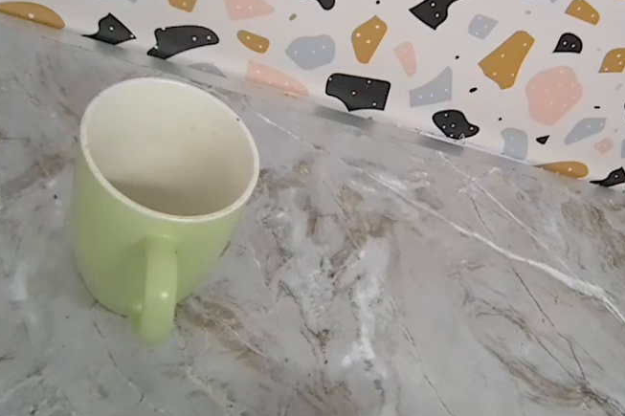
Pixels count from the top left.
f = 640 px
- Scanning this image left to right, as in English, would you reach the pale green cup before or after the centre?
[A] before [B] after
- A
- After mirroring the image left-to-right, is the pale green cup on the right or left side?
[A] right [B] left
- A
